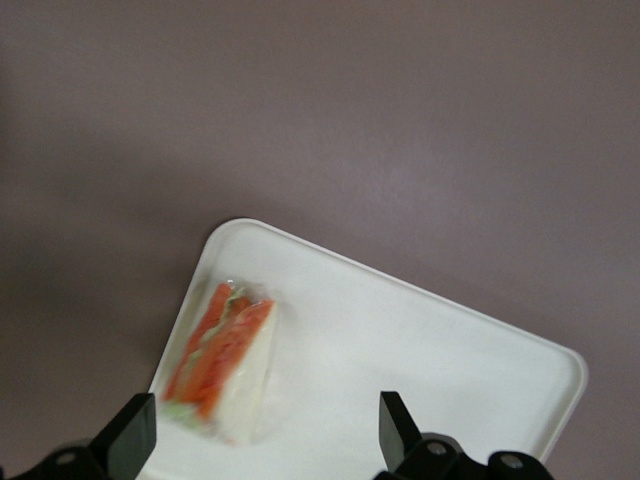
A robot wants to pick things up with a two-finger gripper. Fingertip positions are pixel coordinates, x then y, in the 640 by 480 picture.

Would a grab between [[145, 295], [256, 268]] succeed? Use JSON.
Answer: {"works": false, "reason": "misses"}

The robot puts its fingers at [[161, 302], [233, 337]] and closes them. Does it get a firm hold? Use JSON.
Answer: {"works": false, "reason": "finger_hits_object"}

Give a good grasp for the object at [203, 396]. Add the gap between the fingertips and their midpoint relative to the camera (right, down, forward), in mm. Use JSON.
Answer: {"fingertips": [[144, 388], [269, 363]], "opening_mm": 90, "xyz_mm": [-83, 94, 277]}

